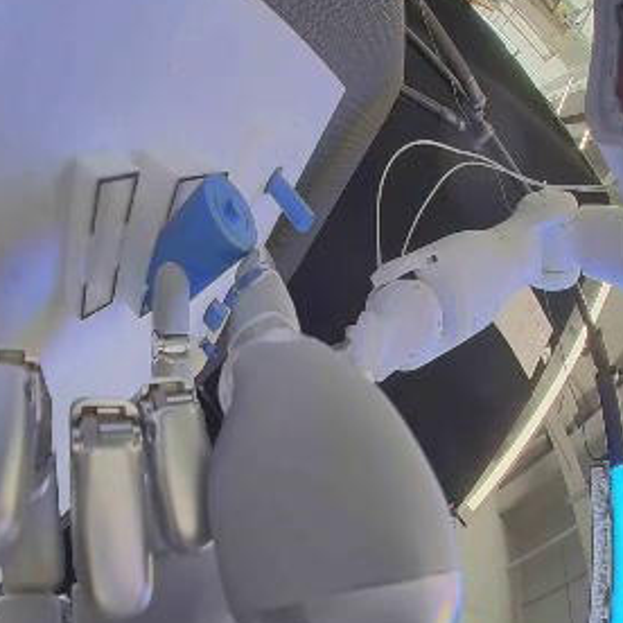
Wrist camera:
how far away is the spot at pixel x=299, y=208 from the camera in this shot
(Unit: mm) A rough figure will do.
221 mm.
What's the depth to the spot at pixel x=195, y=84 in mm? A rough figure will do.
109 mm.
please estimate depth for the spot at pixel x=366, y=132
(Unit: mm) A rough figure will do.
537 mm.
